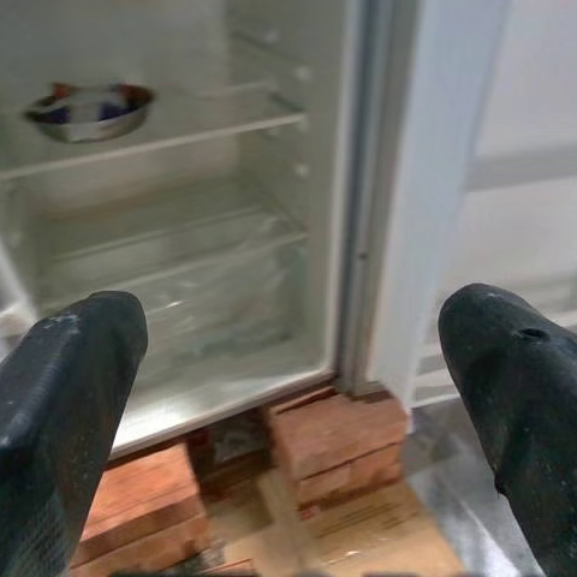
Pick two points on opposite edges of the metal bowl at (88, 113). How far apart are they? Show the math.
Real span ≈ 14.9 cm
Opposite edges: (23, 113), (147, 113)
Span in pixels = 147 - 23 = 124 px
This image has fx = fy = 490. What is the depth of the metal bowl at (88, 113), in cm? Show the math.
Distance = focal length * real span / span in pixels = 490 * 14.9 / 124 = 58.9 cm
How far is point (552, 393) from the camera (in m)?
0.066
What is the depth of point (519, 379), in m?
0.073
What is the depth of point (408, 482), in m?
0.926
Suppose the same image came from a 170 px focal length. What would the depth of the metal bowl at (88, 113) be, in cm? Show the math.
Distance = focal length * real span / span in pixels = 170 * 14.9 / 124 = 20.4 cm
